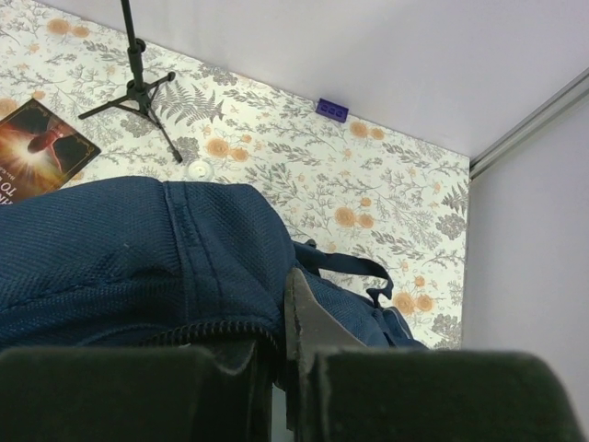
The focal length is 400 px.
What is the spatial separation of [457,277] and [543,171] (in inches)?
9.07

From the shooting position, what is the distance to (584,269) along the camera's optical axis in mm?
543

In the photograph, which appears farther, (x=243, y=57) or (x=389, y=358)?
(x=243, y=57)

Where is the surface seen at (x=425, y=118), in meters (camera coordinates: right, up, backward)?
(0.259, 0.203, -0.797)

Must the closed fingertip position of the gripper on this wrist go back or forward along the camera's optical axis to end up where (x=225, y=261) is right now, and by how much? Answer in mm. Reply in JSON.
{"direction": "back", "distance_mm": 35}

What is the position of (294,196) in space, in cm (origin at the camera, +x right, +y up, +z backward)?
(0.0, 4.4, -72.4)

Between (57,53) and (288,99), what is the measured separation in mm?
438

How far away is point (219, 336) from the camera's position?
0.081 metres

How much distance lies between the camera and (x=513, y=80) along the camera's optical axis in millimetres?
673

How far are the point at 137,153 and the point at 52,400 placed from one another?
0.707 m

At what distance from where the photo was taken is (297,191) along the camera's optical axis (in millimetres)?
729

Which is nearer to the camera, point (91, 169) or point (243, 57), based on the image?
point (91, 169)

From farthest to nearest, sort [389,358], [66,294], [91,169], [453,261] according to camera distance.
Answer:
[453,261]
[91,169]
[66,294]
[389,358]

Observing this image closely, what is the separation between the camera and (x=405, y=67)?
701mm

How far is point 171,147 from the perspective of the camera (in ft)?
2.279

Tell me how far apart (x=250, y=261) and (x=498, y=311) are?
2.197ft

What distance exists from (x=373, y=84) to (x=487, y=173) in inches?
12.11

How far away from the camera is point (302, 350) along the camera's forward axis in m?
0.072

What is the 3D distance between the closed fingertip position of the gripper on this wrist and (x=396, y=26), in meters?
0.608

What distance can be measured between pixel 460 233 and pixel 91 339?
77.7cm

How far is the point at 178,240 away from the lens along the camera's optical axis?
0.113m

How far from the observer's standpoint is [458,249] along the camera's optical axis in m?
0.769

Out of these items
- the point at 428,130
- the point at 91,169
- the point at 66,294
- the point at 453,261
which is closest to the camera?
the point at 66,294

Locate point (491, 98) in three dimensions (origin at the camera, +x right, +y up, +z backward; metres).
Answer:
(0.349, 0.218, -0.715)

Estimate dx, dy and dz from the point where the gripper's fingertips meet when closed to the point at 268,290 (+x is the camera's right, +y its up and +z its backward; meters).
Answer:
(-0.002, 0.000, 0.037)

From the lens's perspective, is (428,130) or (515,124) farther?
(428,130)

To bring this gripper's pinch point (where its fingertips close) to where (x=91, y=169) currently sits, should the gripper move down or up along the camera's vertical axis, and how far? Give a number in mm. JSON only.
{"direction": "up", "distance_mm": 105}
